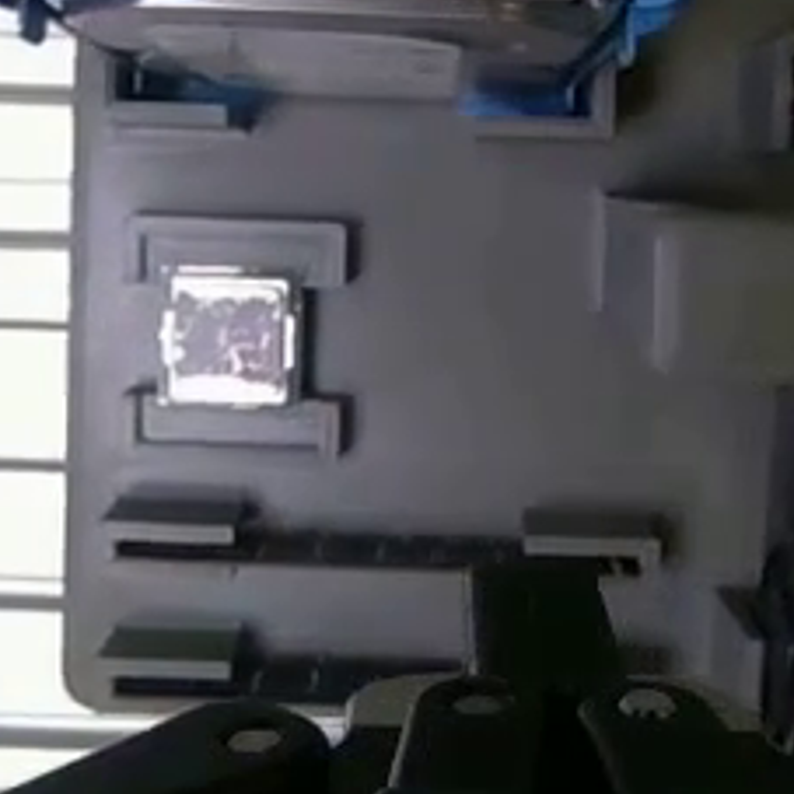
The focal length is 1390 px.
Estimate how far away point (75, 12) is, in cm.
23.7
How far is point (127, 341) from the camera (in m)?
0.364
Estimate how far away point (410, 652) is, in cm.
37.2
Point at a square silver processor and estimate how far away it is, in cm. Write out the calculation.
Pixel: (225, 316)
Edges: (159, 337), (299, 337)
Size in the image = 299 - 159 = 140 px
Physical size ≈ 3.6 cm
Depth = focal length * physical size / size in the image = 1390 * 3.6 / 140 = 35.7 cm
